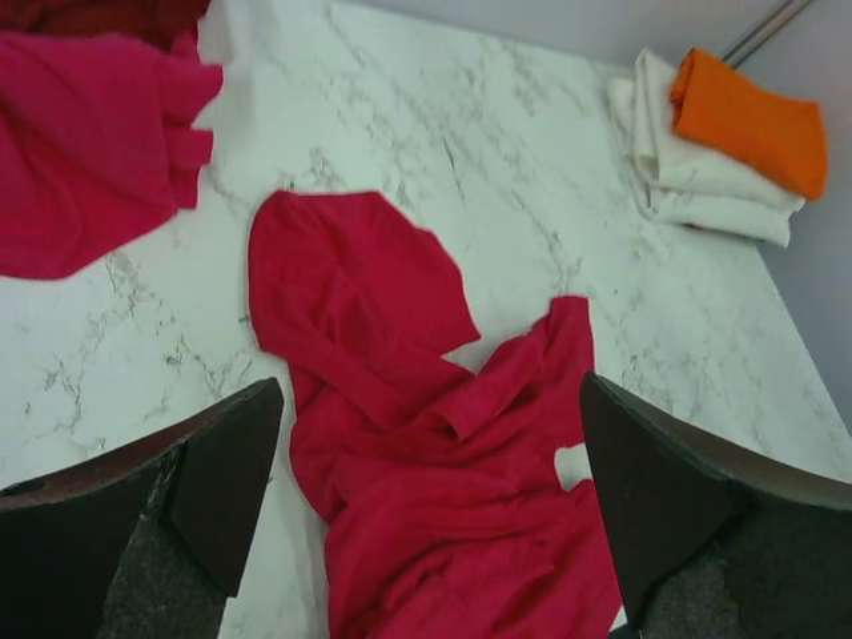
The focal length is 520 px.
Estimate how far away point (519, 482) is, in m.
0.433
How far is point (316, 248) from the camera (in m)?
0.436
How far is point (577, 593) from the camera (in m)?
0.430
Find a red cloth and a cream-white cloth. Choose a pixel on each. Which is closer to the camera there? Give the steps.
Red cloth: at (101, 152), depth ≈ 34.3 cm
Cream-white cloth: at (687, 183), depth ≈ 66.4 cm
Comparison: 34.3 < 66.4
Answer: red cloth
